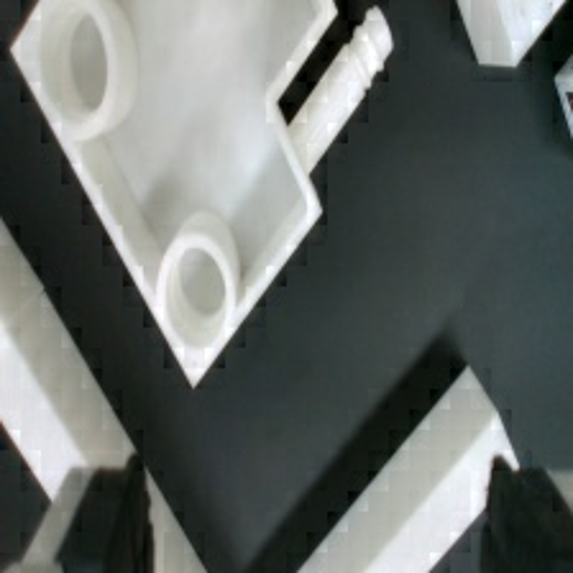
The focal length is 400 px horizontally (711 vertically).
How far away does pixel (300, 551) sit from the point where this was shot? Answer: That's 0.224 m.
Give a pixel on a flat slab, and its distance along the optical axis in meters. Answer: (167, 154), 0.187 m
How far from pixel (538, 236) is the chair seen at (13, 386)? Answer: I don't see any chair in this image.
How far off is pixel (254, 377) from pixel (72, 136)? Answer: Looks like 0.102 m.
